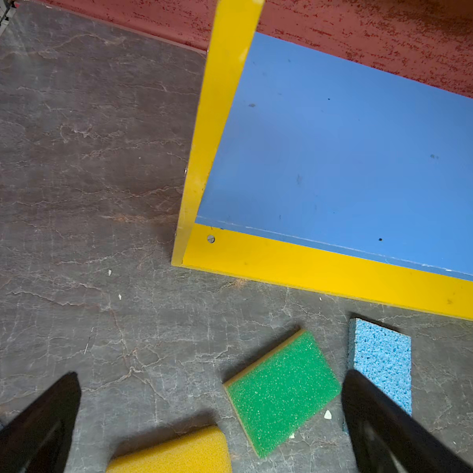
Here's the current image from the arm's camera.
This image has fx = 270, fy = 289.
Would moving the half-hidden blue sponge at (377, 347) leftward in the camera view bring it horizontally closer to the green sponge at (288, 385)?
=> yes
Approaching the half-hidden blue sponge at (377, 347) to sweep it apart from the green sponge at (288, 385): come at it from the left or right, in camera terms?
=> left
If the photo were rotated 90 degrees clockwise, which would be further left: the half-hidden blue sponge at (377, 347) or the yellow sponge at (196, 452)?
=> the yellow sponge
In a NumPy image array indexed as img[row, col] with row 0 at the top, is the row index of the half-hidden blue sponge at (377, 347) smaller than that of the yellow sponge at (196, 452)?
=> yes
